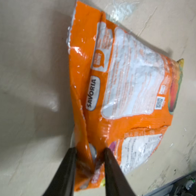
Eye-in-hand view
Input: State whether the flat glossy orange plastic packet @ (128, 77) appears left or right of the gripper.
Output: Right
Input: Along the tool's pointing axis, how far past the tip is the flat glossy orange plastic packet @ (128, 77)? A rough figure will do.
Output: 2 cm
